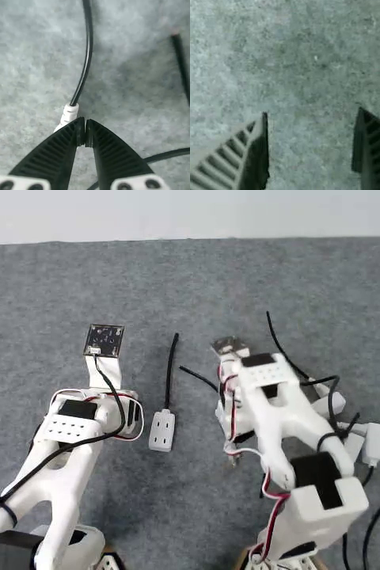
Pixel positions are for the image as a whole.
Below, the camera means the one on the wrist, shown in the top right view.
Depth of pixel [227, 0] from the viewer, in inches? Approximately 6.2 inches.
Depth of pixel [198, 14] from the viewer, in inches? Approximately 6.3 inches.
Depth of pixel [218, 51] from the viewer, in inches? Approximately 6.4 inches.
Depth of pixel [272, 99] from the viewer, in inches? Approximately 6.5 inches.
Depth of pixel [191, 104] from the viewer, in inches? Approximately 6.6 inches.
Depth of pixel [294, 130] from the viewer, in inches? Approximately 6.6 inches.
